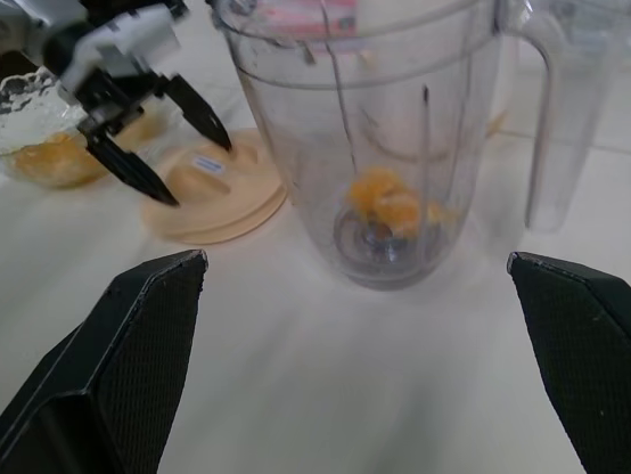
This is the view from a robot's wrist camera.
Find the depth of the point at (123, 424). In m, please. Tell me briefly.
Relative to the camera, the point at (123, 424) sits at a depth of 0.063 m.

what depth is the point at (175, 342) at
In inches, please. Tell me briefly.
The z-distance from the camera to the point at (175, 342) is 3.2 in.

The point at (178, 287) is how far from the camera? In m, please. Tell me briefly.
The camera is separated from the point at (178, 287) by 0.085 m.

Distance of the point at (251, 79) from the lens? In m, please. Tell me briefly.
The estimated depth of the point at (251, 79) from the camera is 0.190 m.

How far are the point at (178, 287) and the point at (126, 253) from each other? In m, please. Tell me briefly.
As the crow flies, the point at (178, 287) to the point at (126, 253) is 0.312 m.

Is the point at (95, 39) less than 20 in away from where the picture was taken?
Yes.

